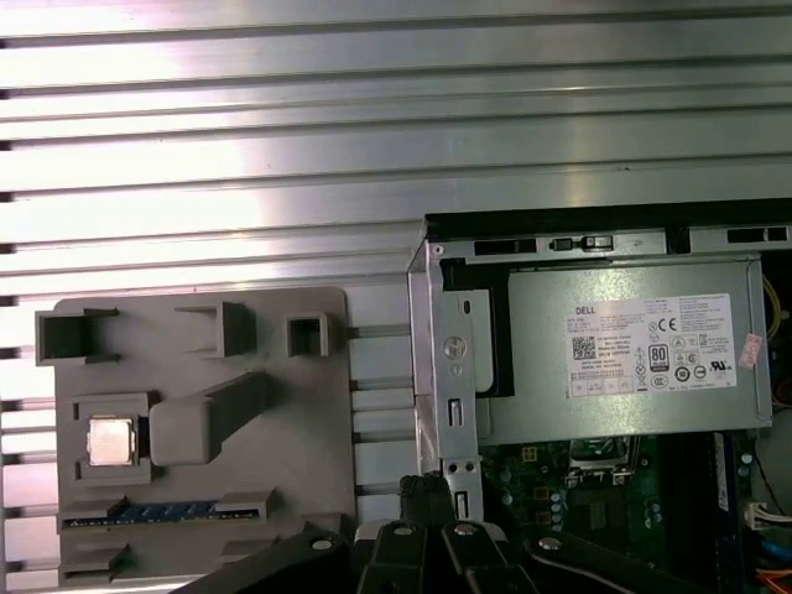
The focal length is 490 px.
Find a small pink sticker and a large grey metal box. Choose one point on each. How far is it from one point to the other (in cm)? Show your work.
Small pink sticker: at (750, 355), depth ~ 22.0 cm
Large grey metal box: at (618, 415), depth ~ 21.8 cm
Offset in the image plane ~ 6.7 cm
Depth offset = 22.0 - 21.8 = 0.2 cm
Straight-line distance = sqrt(offset in the image plane**2 + depth offset**2) = sqrt(6.7**2 + 0.2**2) = 6.7 cm
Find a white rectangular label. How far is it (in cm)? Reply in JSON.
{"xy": [663, 345], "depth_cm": 21.9}
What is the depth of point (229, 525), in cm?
35.9
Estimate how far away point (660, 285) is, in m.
0.22
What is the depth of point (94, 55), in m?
0.38
